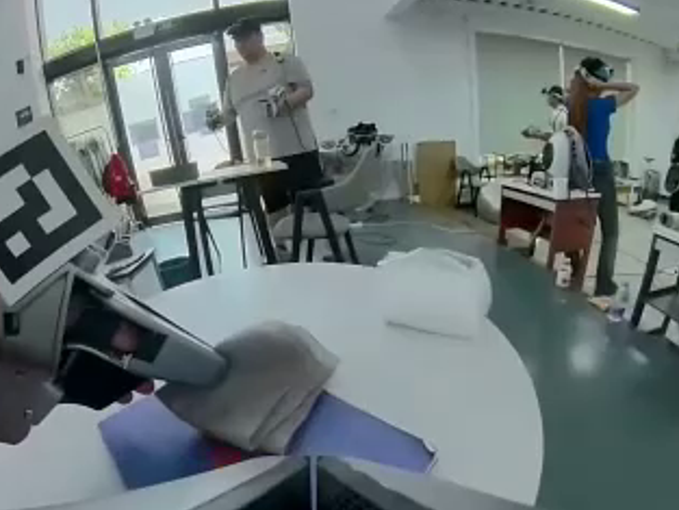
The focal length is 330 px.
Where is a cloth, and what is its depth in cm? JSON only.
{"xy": [257, 385], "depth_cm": 22.3}
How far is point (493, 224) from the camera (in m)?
2.94
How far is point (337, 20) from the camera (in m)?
3.08
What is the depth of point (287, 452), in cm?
20.0
